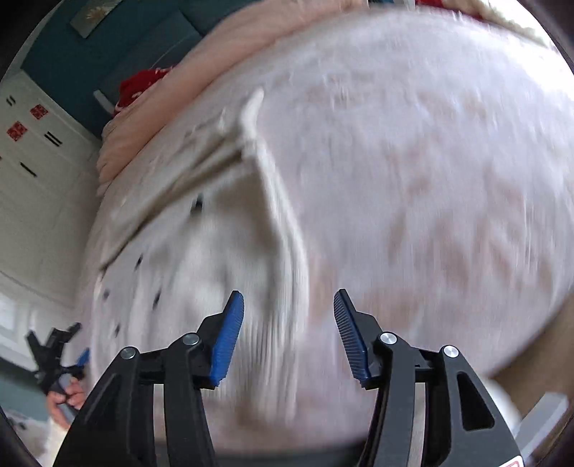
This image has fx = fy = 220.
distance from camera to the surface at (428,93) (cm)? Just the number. 19.8
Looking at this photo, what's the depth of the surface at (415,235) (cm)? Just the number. 14.4
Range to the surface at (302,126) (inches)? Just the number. 10.5
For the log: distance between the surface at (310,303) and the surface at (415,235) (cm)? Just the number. 9.3
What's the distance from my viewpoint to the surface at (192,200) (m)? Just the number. 0.308
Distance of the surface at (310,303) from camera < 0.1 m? no
